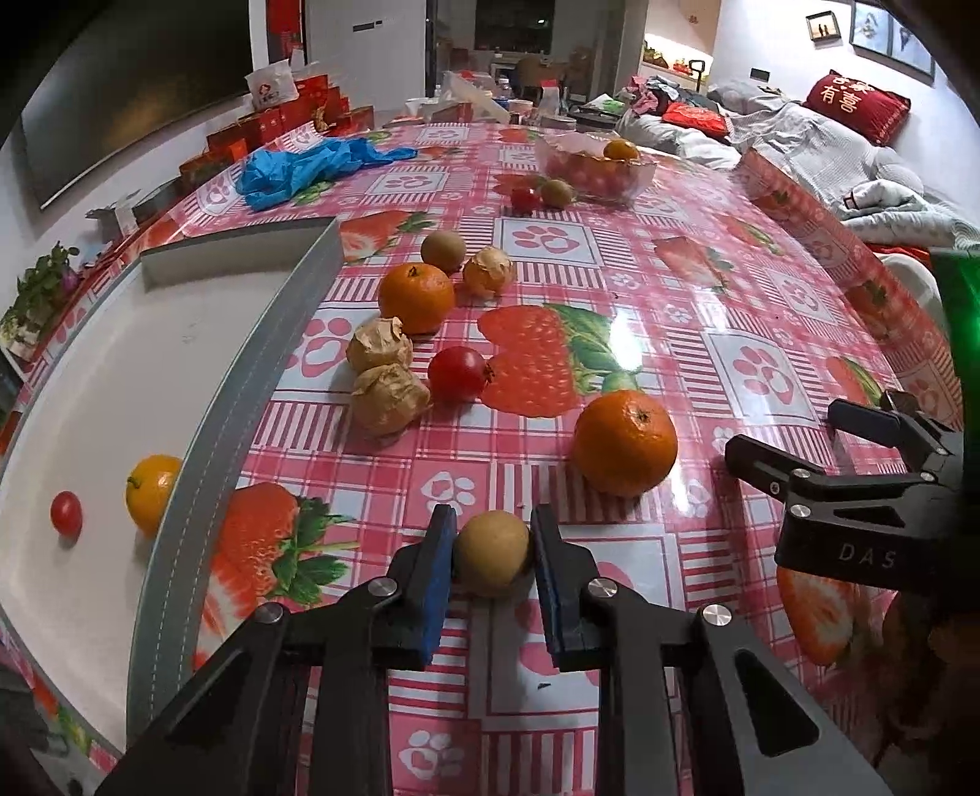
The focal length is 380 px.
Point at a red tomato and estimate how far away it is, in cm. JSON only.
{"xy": [457, 374], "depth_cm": 14.8}
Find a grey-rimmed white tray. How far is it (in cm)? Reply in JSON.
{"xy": [245, 398], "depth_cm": 13.4}
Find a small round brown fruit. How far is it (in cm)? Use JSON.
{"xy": [492, 555], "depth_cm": 10.0}
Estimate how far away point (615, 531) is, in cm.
13.0
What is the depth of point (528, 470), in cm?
14.4
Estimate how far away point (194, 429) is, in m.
0.140
